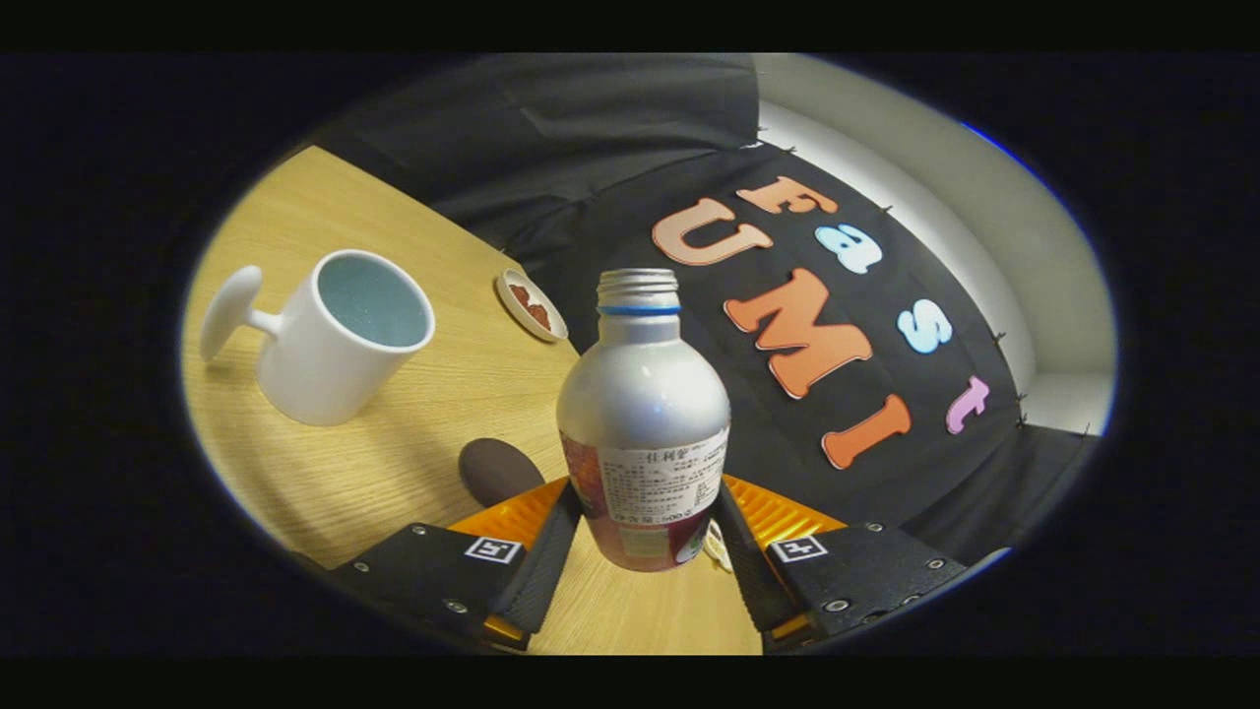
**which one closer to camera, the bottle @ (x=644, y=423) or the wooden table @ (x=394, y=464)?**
The bottle is closer.

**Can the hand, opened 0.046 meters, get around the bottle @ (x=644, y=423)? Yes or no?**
No.

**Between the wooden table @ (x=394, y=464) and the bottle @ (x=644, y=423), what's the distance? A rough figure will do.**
The distance is about 18 centimeters.

